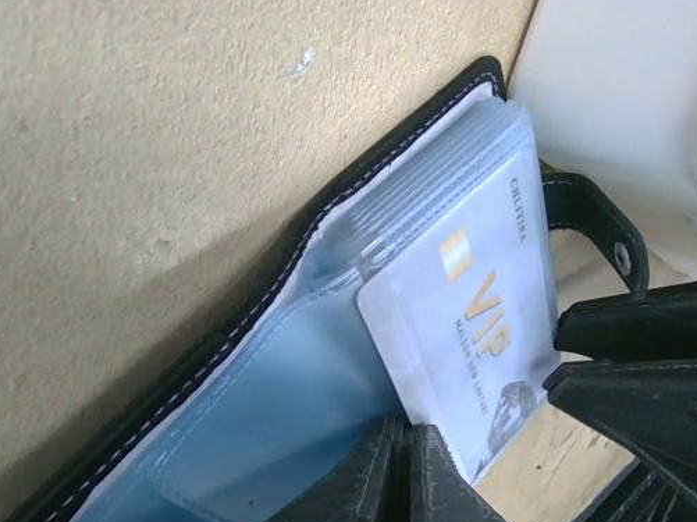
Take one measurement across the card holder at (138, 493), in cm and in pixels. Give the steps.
Actual span ≈ 3.7 cm
Edges: (242, 303), (365, 421)
Apparent span = sqrt((365 - 242)^2 + (421 - 303)^2) = 170 px
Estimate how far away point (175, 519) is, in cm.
10.8
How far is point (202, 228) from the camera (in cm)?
10.8
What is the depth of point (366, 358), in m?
0.13
